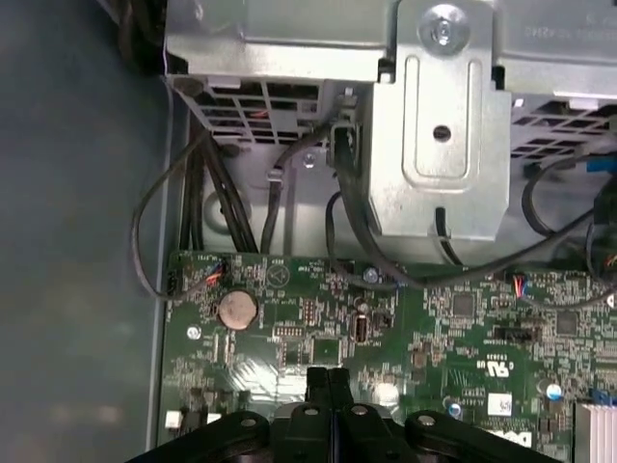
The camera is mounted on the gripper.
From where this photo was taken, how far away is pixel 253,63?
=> 13.3cm, roughly.
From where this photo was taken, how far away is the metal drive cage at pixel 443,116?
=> 13.0cm, roughly.
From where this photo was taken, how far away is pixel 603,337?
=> 20.8cm, roughly.
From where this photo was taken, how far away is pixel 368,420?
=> 10.5cm, roughly.
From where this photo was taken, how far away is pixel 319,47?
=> 13.3cm, roughly.
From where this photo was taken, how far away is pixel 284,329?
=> 20.8cm, roughly.
